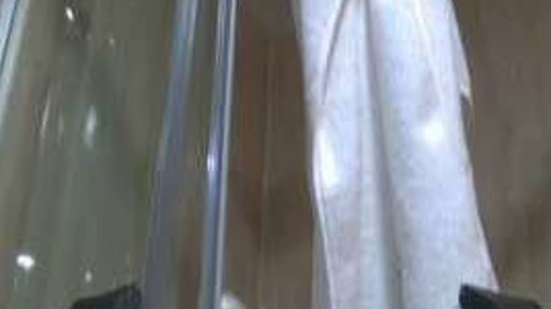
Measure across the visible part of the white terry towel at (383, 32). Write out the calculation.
Physical size: about 14.7 cm
Edges: (299, 38), (457, 28)
Size in the image = sqrt((457 - 299)^2 + (38 - 28)^2) = 158 px
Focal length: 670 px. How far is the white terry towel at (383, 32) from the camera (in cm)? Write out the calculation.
Distance = focal length * physical size / size in the image = 670 * 14.7 / 158 = 62.3 cm
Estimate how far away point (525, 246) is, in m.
1.301
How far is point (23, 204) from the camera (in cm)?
97.6
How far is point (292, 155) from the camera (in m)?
1.709
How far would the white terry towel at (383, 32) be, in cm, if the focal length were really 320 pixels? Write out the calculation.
Distance = focal length * physical size / size in the image = 320 * 14.7 / 158 = 29.8 cm
